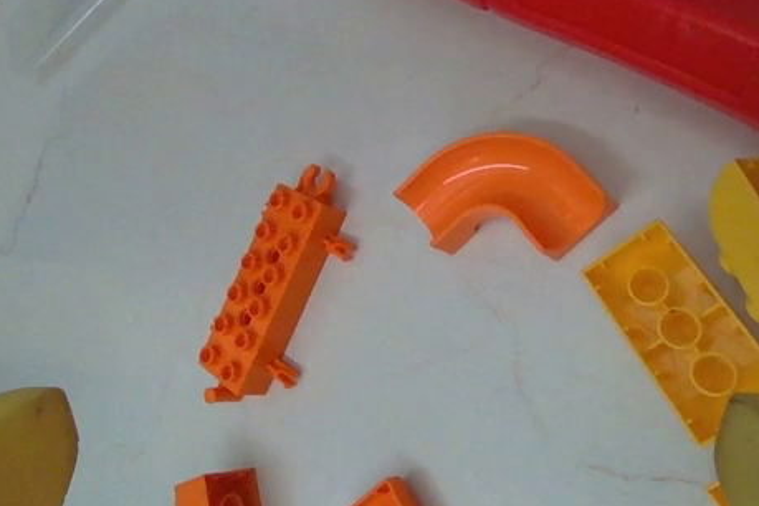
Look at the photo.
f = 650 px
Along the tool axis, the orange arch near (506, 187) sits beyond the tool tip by 16 cm.
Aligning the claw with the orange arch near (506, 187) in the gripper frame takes 4 cm to the right and 4 cm down.
